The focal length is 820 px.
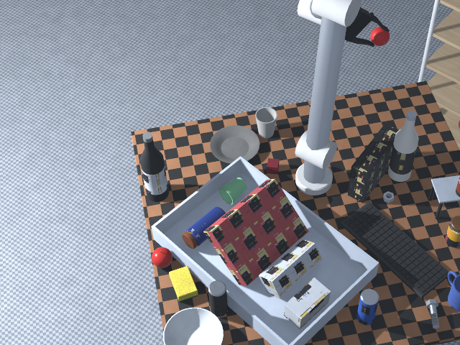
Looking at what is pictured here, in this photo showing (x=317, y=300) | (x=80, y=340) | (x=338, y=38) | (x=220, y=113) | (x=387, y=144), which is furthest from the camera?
(x=220, y=113)

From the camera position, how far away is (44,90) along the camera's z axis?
13.902 feet

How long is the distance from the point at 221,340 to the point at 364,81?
2.171m

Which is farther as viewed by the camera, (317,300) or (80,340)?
(80,340)

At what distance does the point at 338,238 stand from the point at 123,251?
4.368 feet

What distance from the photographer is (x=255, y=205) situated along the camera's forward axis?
2.524 meters

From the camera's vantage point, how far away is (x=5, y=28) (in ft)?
14.906

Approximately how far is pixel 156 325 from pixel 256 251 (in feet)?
3.386

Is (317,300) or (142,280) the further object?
(142,280)

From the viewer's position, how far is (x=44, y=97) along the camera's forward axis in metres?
4.209

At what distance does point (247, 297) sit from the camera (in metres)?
2.512

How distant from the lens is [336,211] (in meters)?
2.701

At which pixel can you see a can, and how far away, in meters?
[218, 298], 2.385 meters

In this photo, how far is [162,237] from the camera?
8.462 feet

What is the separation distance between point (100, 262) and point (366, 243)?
1411 mm

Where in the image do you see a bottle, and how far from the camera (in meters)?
[404, 149], 2.634 meters

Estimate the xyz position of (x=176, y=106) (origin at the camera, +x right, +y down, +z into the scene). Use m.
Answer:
(-0.271, -0.333, 4.136)

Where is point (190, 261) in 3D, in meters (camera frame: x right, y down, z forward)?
(-0.121, 0.276, 2.517)

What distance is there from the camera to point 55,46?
4.440 meters
